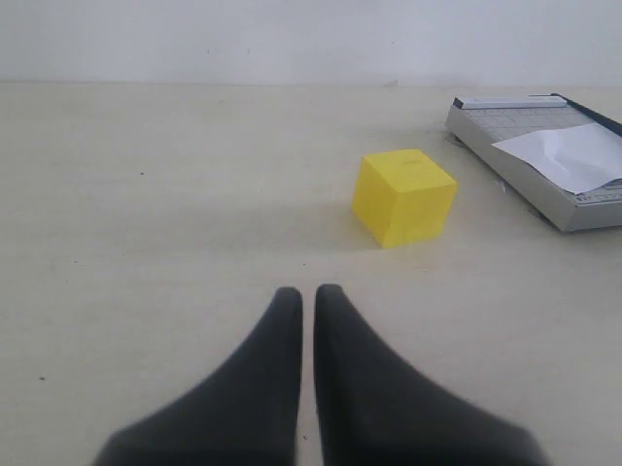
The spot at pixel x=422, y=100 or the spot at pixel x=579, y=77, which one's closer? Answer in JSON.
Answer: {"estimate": "spot at pixel x=422, y=100"}
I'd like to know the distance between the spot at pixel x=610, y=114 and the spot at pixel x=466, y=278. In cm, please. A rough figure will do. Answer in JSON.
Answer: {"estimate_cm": 52}
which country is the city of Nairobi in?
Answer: Kenya
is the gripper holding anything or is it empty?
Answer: Empty
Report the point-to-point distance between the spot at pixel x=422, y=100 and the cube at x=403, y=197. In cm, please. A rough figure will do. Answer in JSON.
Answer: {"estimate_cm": 36}
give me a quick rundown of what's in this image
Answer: A pale table with dark specks holds a yellow cube and, at the right edge, a grey slab-like object with a white sheet on it, with two dark gripper fingers in the foreground.
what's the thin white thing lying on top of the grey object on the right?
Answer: It looks like a sheet of paper.
